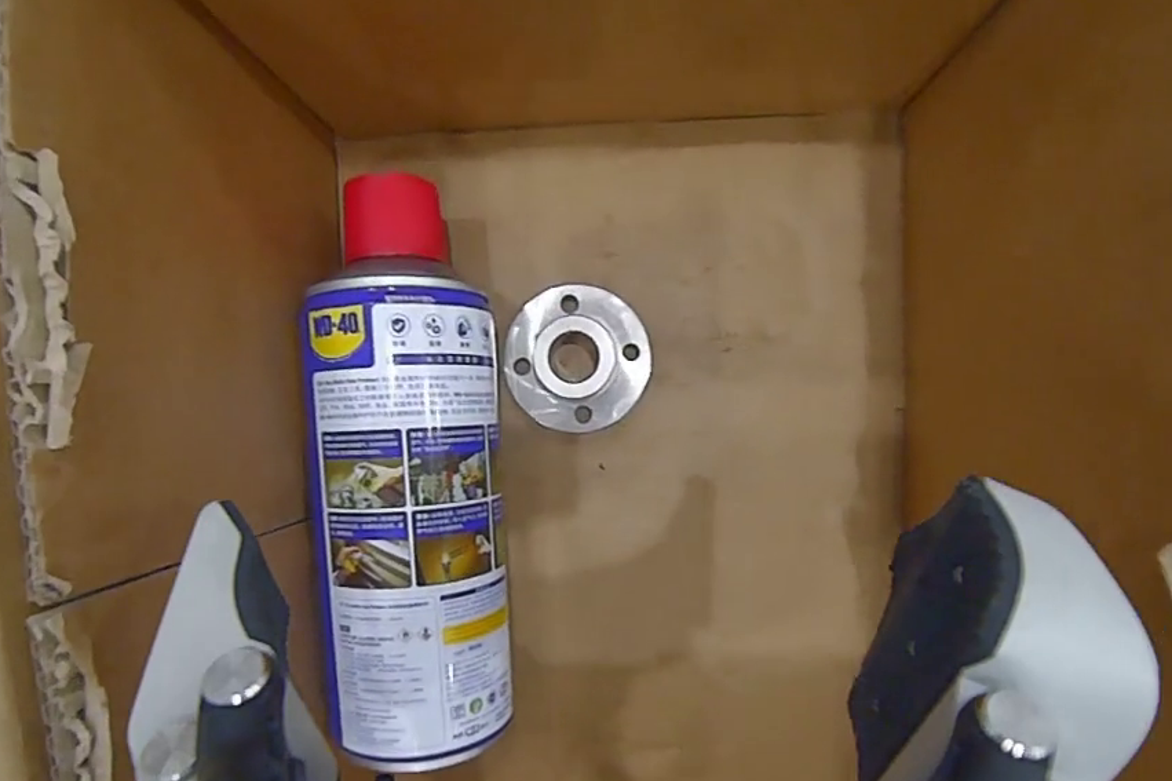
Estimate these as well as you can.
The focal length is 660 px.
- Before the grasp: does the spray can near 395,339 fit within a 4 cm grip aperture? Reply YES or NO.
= NO
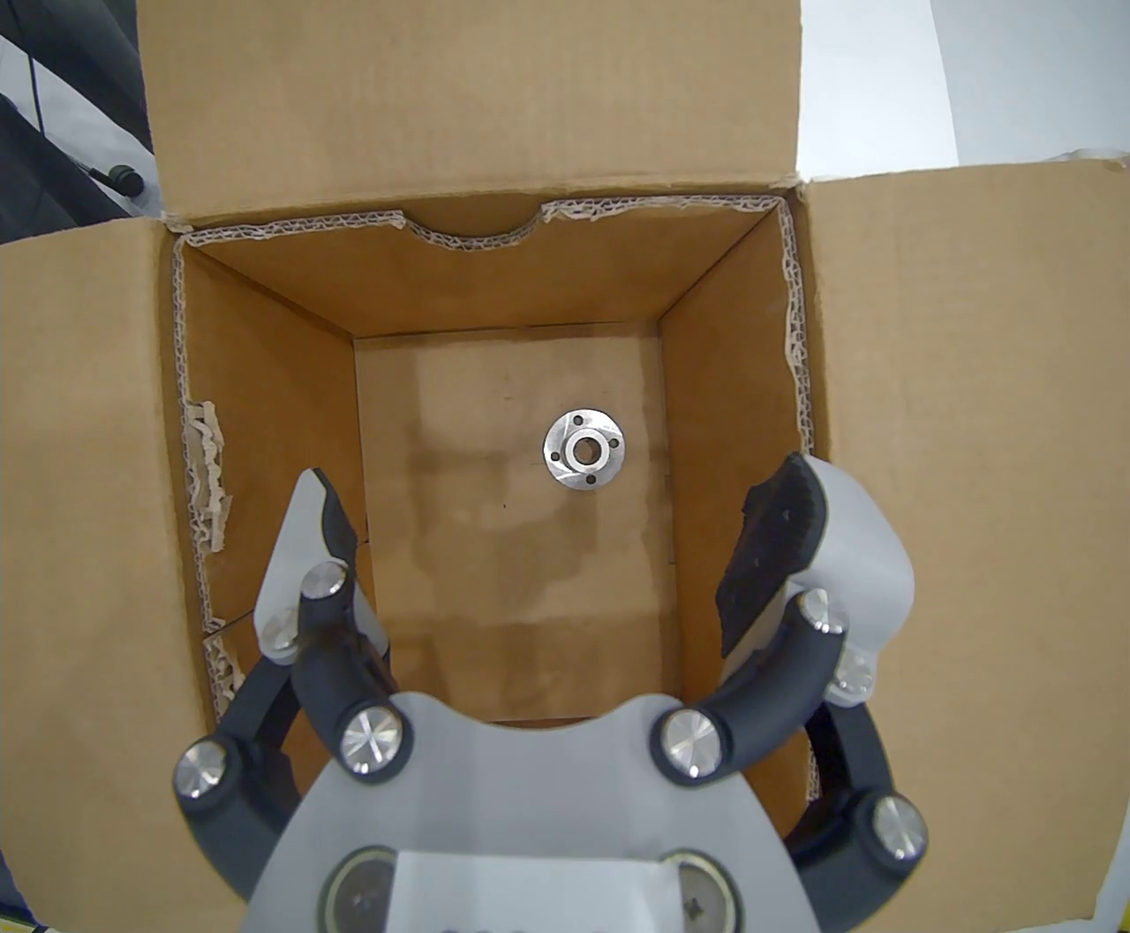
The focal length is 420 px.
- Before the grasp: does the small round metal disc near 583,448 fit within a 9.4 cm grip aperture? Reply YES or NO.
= YES
